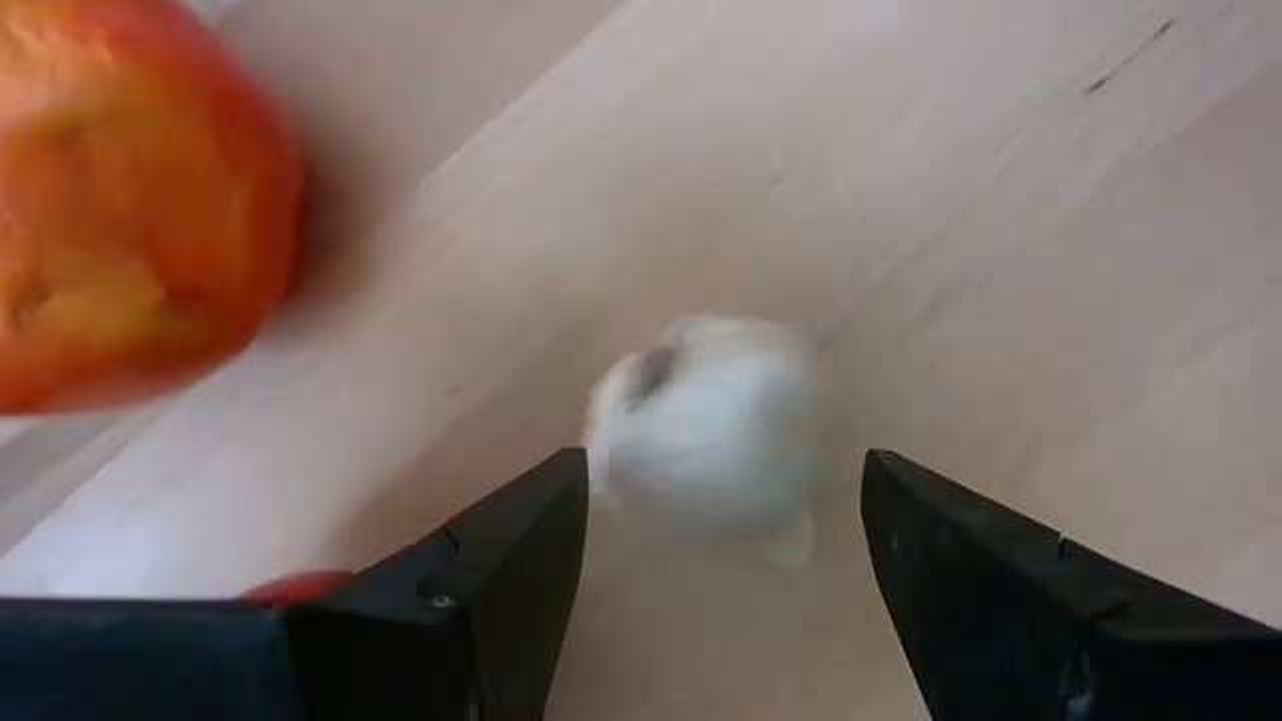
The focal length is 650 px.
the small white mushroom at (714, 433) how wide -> The small white mushroom at (714, 433) has a width of 5 cm.
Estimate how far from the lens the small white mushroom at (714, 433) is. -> From where the picture was taken, the small white mushroom at (714, 433) is about 14 cm away.
